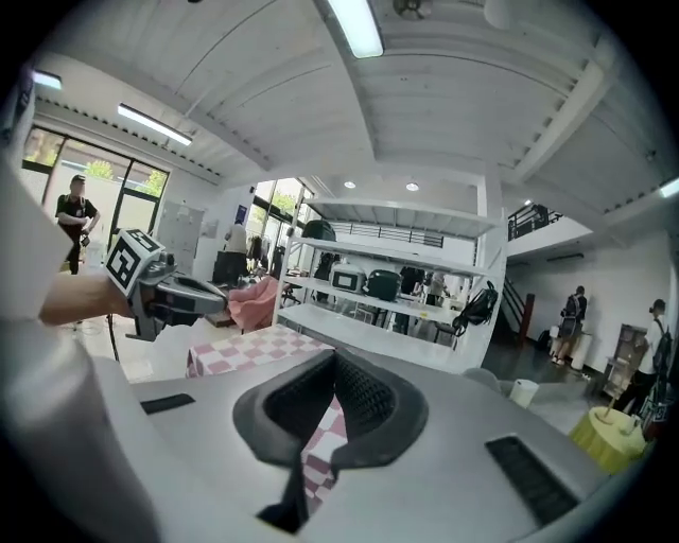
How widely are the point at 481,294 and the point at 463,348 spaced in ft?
2.526

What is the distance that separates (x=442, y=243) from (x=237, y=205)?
25.695 feet

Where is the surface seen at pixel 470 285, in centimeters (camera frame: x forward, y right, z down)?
(146.3, 147.1, 20.0)

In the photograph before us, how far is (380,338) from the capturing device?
1.471m

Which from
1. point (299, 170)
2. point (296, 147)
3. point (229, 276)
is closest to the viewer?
point (296, 147)

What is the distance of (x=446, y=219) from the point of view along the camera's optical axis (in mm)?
1220

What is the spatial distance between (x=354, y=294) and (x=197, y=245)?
144.54 inches

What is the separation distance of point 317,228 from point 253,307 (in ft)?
4.079

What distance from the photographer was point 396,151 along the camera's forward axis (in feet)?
5.788

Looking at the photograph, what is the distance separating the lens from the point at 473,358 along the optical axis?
1.238 metres

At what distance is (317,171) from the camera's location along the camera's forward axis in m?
2.252

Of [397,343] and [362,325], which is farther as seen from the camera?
[362,325]

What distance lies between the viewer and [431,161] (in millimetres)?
1597

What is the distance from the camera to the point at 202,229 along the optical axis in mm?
2902

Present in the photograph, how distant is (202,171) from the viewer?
2569mm

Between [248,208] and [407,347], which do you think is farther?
[248,208]

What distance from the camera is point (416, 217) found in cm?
140.8

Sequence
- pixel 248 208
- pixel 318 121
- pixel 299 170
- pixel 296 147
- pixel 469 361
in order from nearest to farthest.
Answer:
pixel 469 361, pixel 318 121, pixel 296 147, pixel 299 170, pixel 248 208

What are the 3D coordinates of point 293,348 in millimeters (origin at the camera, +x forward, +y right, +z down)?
(777, -233, 427)

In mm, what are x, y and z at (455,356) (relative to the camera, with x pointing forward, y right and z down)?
(1258, 1179, 890)

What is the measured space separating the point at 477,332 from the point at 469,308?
2.085 ft

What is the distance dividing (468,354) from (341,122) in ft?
9.662
